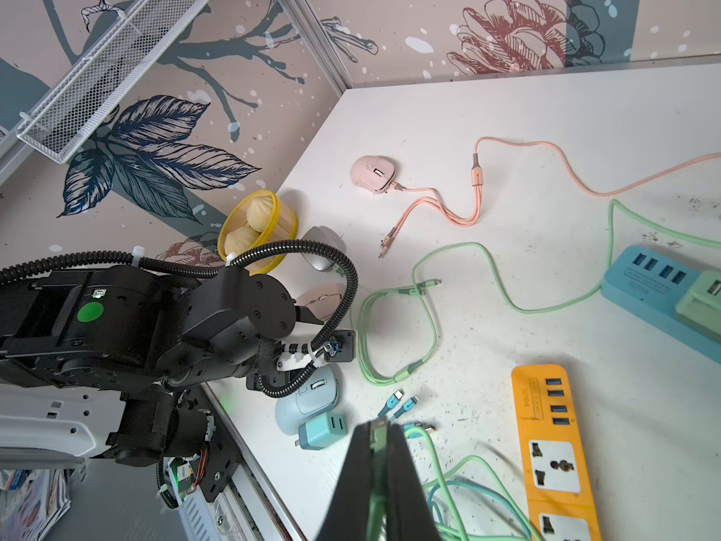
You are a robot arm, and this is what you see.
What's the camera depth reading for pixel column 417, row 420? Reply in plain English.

Pixel column 417, row 420 has a depth from the camera of 13.9 inches.

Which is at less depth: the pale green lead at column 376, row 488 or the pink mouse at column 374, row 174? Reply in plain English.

The pale green lead at column 376, row 488 and the pink mouse at column 374, row 174 differ in depth, and the closer of them is the pale green lead.

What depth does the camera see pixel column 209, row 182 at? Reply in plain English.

Relative to the camera, pixel column 209, row 182 sits at a depth of 28.0 inches.

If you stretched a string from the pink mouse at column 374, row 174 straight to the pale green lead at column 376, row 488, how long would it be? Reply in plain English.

The distance separating the pink mouse at column 374, row 174 and the pale green lead at column 376, row 488 is roughly 20.2 inches.

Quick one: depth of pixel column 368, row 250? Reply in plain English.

From the lens, pixel column 368, row 250 is about 20.0 inches away.

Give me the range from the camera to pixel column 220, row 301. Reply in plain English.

Pixel column 220, row 301 is at a depth of 9.2 inches.

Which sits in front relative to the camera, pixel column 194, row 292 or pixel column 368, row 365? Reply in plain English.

Between pixel column 368, row 365 and pixel column 194, row 292, the nearer to the camera turns out to be pixel column 194, row 292.

